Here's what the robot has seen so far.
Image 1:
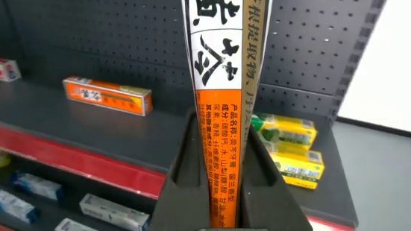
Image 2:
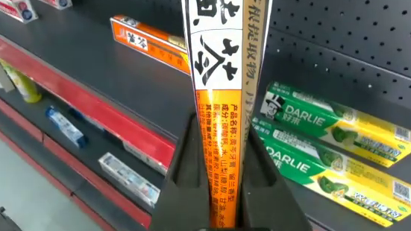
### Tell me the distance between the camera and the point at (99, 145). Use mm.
777 mm

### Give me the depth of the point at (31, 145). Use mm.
1141 mm

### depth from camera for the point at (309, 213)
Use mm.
271 mm

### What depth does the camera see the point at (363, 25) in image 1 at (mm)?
437 mm

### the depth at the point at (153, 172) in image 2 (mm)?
719 mm

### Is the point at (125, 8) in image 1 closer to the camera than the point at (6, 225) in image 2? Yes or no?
no

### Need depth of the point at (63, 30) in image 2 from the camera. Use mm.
506 mm

